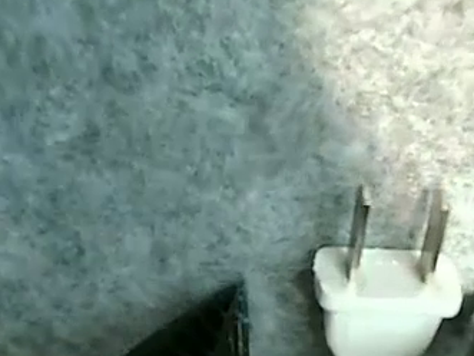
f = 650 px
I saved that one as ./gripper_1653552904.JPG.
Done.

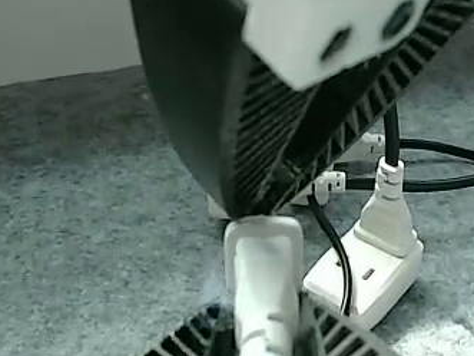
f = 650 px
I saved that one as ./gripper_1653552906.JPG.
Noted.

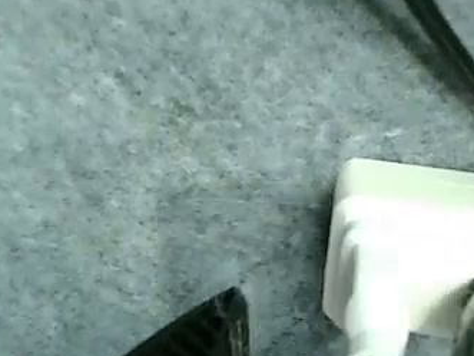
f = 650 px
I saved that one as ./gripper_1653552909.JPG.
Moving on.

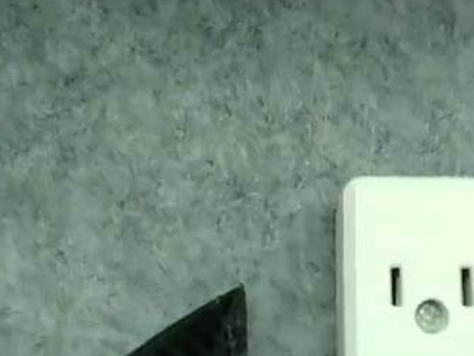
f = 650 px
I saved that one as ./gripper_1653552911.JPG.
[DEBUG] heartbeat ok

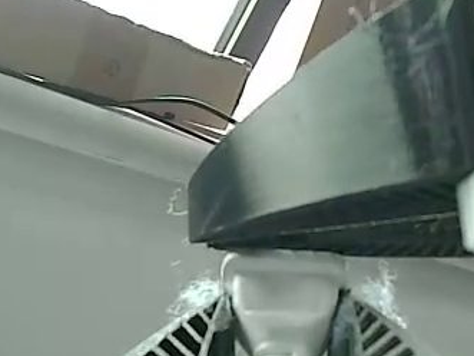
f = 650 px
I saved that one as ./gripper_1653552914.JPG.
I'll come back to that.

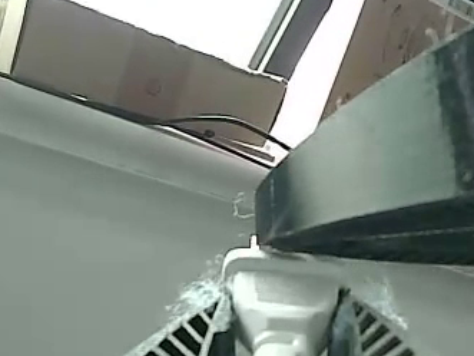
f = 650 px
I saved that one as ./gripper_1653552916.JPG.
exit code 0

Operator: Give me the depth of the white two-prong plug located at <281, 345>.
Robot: 4.7 in
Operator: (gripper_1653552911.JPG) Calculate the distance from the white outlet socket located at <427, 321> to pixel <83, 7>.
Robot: 3.8 in
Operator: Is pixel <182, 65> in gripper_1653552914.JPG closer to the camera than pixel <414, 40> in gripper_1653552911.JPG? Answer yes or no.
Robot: no
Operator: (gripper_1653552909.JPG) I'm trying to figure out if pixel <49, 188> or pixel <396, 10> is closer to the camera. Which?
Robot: pixel <396, 10>
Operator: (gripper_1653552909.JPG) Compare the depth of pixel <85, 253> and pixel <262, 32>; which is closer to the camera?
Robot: pixel <262, 32>
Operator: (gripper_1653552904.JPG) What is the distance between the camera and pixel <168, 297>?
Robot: 4.7 in
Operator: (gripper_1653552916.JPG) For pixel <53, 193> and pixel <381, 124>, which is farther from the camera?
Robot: pixel <53, 193>
